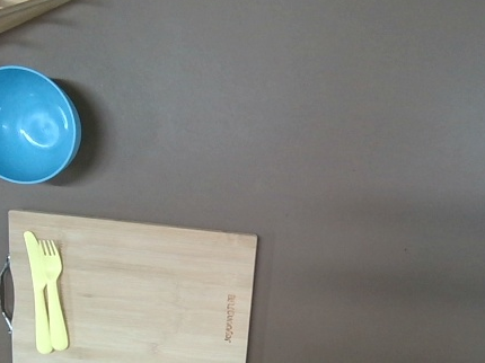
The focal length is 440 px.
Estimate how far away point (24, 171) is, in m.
0.54
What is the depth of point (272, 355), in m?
0.62
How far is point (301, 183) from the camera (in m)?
0.57
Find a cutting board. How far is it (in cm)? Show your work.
Location: (157, 295)
Edge pixels: (15, 293), (249, 316)
Size in the image = √((249 - 15)² + (316 - 293)²) = 235 px
Real size ≈ 32.3 cm
Distance from the camera = focal length · real size / size in the image = 440 · 32.3 / 235 = 60.5 cm
